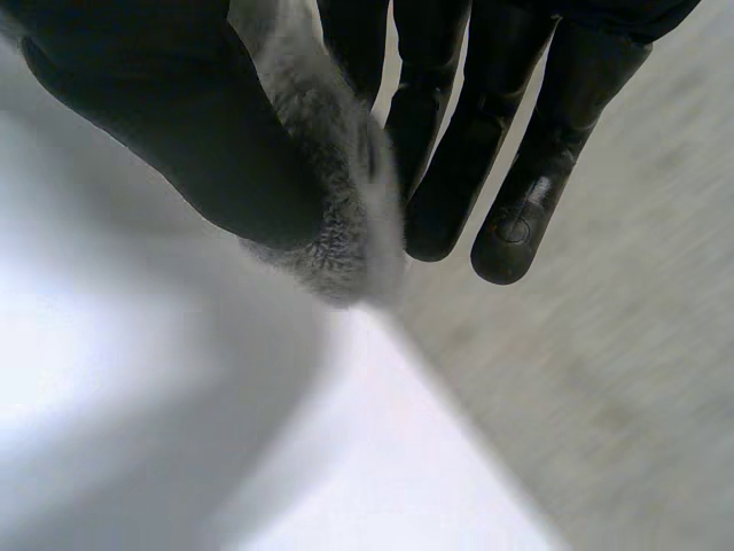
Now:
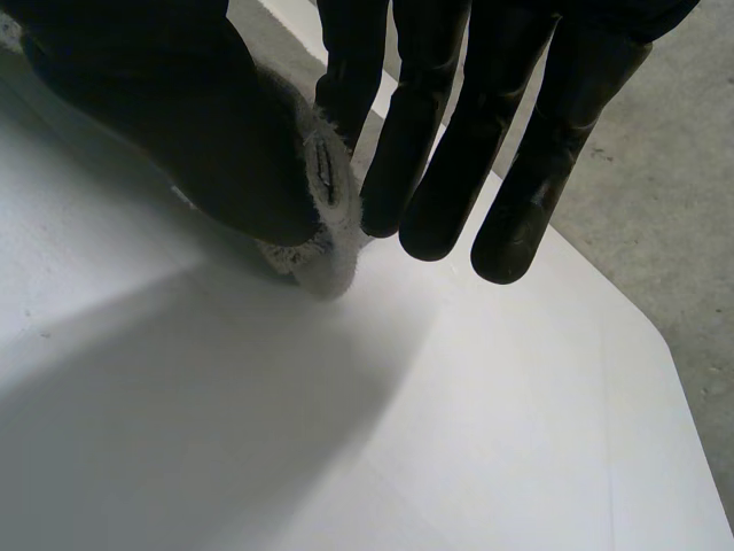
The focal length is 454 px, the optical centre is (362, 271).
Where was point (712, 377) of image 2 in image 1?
out of view
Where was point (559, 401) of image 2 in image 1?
out of view
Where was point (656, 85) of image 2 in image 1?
[654, 400]
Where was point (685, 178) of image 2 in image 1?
[687, 505]
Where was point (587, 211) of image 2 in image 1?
[579, 512]
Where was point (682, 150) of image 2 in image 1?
[683, 475]
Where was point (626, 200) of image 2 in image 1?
[622, 511]
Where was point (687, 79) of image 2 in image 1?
[686, 404]
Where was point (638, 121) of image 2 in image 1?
[635, 431]
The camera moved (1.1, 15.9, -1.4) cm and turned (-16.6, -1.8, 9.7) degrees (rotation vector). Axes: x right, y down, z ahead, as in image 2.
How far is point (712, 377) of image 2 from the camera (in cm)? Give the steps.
Same point in image 1: out of view, so can't triangulate
Depth by eye ≈ 60.9 cm
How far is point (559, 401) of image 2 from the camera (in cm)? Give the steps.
Same point in image 1: out of view, so can't triangulate
Depth by eye ≈ 28.6 cm
